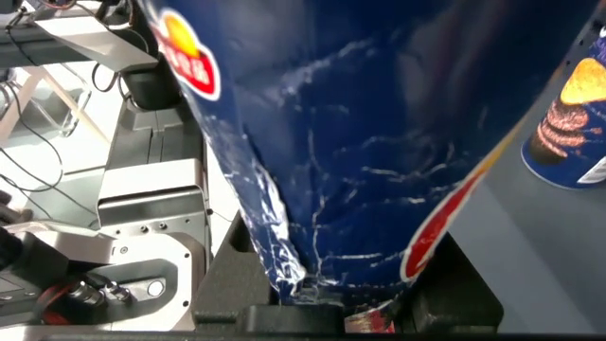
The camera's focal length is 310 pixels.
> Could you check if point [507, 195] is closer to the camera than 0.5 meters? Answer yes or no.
yes
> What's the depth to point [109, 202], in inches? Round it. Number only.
16
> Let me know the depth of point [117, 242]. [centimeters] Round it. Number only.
39
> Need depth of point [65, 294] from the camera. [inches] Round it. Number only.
12
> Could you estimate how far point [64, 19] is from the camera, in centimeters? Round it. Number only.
37
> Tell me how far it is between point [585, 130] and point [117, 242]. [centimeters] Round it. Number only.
48
